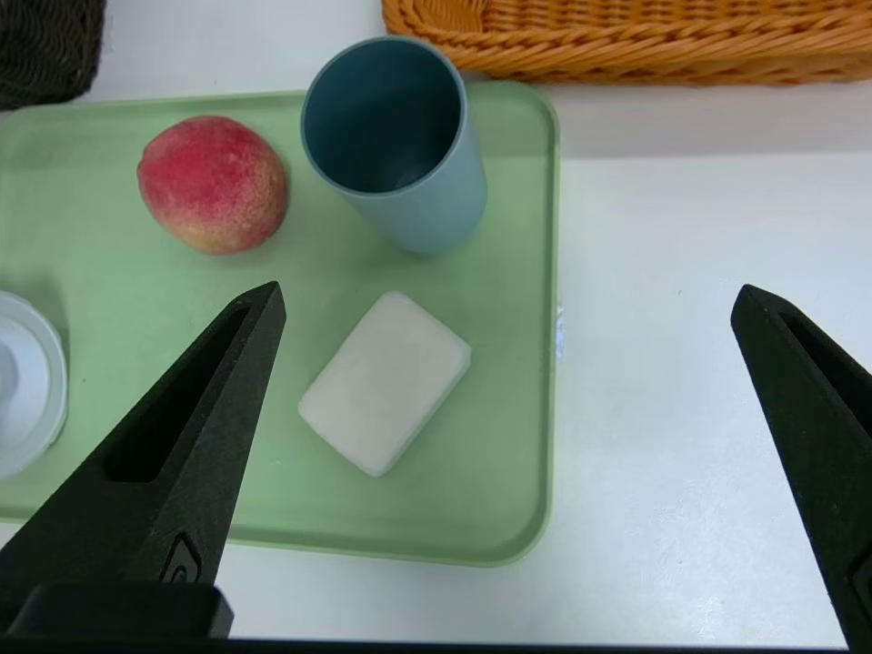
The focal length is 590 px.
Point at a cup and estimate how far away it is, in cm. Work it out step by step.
Pixel: (387, 132)
Edge pixels: (366, 41), (416, 252)
Size in pixels = sqrt((416 - 366)^2 + (252 - 41)^2) = 217 px
Physical size ≈ 10.8 cm
Distance from the camera = focal length * physical size / size in pixels = 590 * 10.8 / 217 = 29.4 cm
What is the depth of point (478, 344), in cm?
33.1
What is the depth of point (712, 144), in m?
0.33
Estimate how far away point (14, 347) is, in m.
0.34
